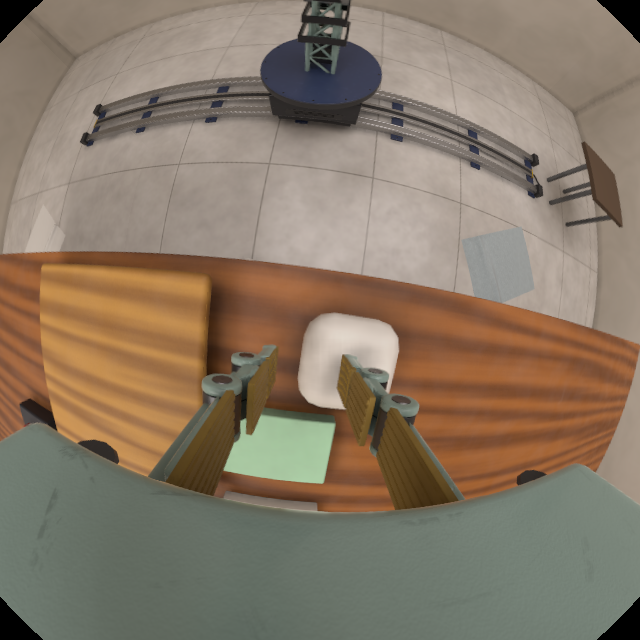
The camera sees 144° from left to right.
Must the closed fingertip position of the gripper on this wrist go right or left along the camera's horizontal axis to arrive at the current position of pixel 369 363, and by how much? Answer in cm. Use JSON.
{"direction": "right", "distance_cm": 5.6}

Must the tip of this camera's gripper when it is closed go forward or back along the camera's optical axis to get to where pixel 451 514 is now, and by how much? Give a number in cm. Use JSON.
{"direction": "back", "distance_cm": 17.0}

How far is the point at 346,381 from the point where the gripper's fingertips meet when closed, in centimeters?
3.0

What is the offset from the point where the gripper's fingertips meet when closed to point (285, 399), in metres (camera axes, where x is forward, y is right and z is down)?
(0.097, -0.032, 0.050)

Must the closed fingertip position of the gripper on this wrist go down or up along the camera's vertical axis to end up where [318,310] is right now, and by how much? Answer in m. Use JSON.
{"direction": "up", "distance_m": 0.055}

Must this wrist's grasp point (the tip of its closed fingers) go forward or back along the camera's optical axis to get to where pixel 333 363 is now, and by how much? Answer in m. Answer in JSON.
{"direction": "forward", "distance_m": 0.038}

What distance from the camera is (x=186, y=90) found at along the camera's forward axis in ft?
2.726

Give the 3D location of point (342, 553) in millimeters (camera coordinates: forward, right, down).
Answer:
(19, 2, 25)

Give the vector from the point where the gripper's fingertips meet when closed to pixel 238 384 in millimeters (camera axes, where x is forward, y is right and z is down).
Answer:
(-76, -31, -13)

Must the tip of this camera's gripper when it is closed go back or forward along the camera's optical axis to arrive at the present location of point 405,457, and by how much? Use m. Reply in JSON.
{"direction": "back", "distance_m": 0.109}

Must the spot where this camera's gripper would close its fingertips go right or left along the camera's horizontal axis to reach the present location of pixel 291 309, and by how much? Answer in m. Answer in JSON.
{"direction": "left", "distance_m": 0.022}

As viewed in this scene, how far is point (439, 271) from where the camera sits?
3.409 ft

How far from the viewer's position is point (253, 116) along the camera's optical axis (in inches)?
35.35

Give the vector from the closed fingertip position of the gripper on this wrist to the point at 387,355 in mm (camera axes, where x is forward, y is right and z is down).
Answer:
(42, 74, -11)

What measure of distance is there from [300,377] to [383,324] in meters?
0.099

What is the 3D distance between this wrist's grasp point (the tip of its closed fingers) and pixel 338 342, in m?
0.051

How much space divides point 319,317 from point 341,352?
0.137 feet

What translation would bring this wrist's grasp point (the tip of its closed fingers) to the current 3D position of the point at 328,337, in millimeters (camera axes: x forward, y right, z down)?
(37, 17, -29)

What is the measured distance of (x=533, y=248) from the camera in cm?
105.0
